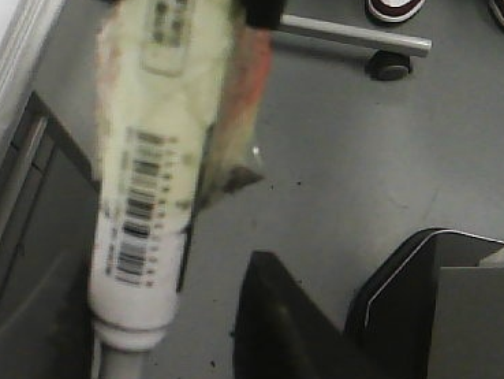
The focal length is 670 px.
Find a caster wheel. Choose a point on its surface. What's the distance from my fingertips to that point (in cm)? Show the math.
Where the fingertips would meet: at (167, 299), depth ≈ 11.6 cm
Caster wheel: at (391, 62), depth ≈ 114.5 cm
Forward = object depth - fingertip depth = 114.5 - 11.6 = 102.9 cm
Right of the fingertips ≈ 37.6 cm
Down from the fingertips ≈ -11.1 cm
Distance = √(forward² + right² + down²) = √(102.9² + 37.6² + (-11.1)²) = 110.1 cm
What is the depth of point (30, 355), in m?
0.079
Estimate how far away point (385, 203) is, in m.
1.081
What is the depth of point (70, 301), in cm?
9.2
